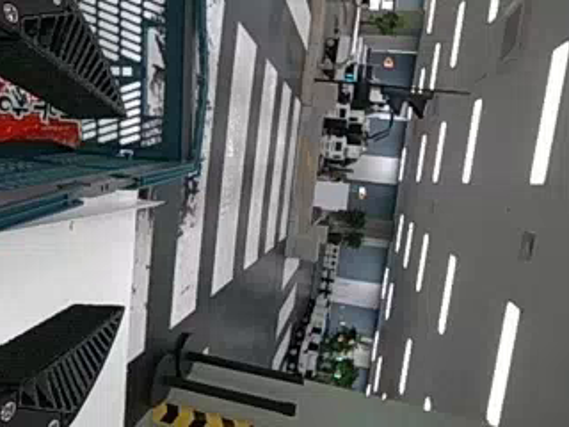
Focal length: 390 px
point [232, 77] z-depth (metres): 3.027
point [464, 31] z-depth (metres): 7.476
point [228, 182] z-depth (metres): 3.270
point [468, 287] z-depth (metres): 5.235
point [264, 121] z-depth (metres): 4.188
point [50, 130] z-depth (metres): 0.360
